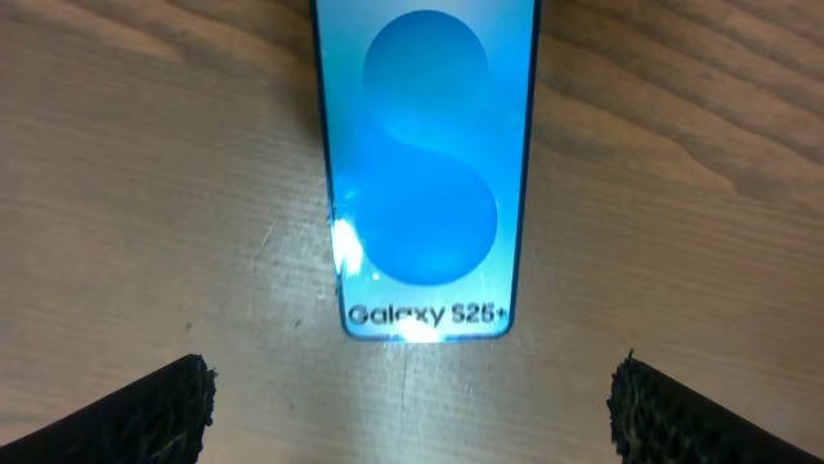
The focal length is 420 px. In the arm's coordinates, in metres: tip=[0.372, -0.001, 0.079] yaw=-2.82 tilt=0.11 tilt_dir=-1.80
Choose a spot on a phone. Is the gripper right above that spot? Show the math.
Phone: pixel (428, 59)
Spot straight below the gripper: (401, 247)
Error right in the picture ≈ 0.009 m
Error up in the picture ≈ 0.070 m
Picture right, in the arm's axes = (cos(yaw), sin(yaw)) = (cos(-2.82), sin(-2.82)) = (-0.949, -0.316)
Picture up, in the arm's axes = (-sin(yaw), cos(yaw)) = (0.316, -0.949)
Move = error right × picture right + error up × picture up = 0.009 × (-0.949, -0.316) + 0.070 × (0.316, -0.949) = (0.014, -0.069) m
Goal = tip + move = (0.372, -0.001) + (0.014, -0.069) = (0.386, -0.070) m
Distance to move = √(0.014² + (-0.069)²) = 0.070 m
Lined up (within 0.02 m)? 0.070 ≥ 0.02, so no
